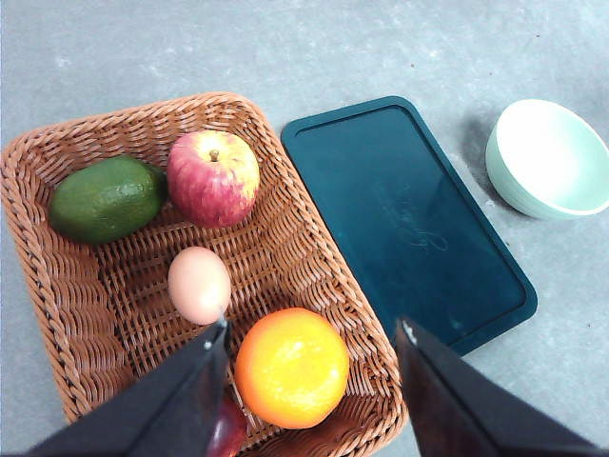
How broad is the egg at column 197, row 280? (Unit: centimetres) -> 4.3 cm.
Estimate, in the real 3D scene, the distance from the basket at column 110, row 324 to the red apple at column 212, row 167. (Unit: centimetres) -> 13.6 cm.
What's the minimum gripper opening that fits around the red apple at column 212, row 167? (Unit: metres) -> 0.067 m.
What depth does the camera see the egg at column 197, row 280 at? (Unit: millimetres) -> 308 mm.
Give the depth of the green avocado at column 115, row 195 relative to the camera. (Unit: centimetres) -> 30.8 cm.
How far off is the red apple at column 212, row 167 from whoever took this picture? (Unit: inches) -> 12.3 in.
